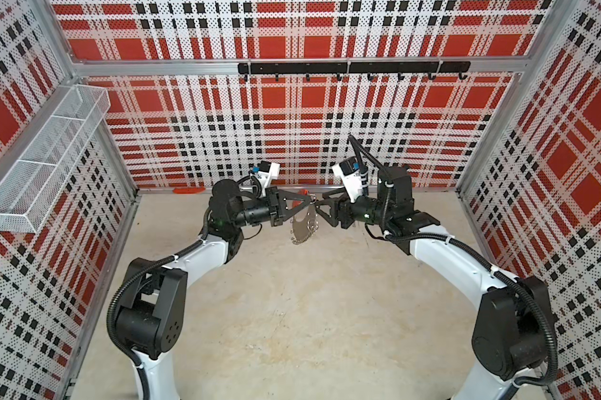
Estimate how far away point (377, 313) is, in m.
0.951
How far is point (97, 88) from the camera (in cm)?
91.1
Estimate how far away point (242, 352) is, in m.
0.877
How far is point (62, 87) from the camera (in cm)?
89.7
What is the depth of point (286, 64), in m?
0.906
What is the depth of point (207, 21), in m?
0.850
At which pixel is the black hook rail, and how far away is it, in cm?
(432, 68), 90.5 cm
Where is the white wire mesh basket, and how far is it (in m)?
(22, 203), 0.698 m
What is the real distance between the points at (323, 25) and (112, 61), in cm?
56.0
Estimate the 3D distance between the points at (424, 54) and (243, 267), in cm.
77.0
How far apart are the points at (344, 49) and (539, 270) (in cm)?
77.1
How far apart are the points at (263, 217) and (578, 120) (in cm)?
74.9
